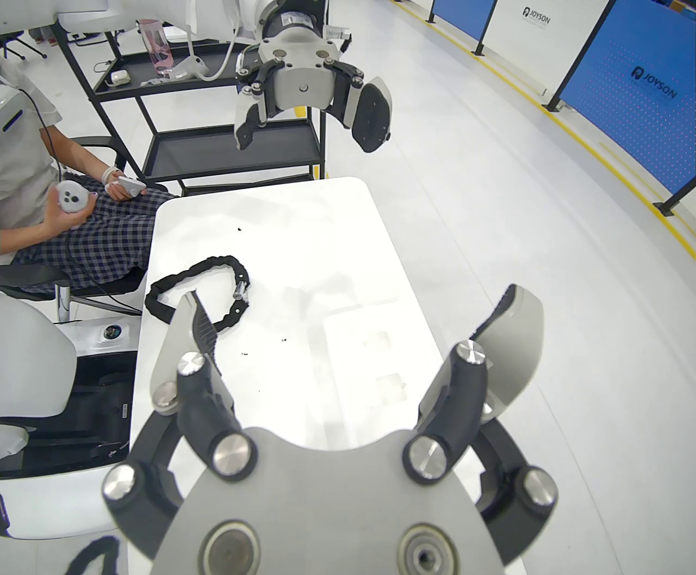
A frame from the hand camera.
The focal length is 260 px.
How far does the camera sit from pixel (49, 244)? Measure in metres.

0.630

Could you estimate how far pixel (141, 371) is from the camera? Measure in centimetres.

48.5

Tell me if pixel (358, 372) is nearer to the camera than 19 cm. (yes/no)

no

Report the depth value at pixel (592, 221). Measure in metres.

1.705

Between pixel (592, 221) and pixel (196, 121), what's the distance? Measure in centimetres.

312.1

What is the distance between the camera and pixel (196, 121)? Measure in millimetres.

2060

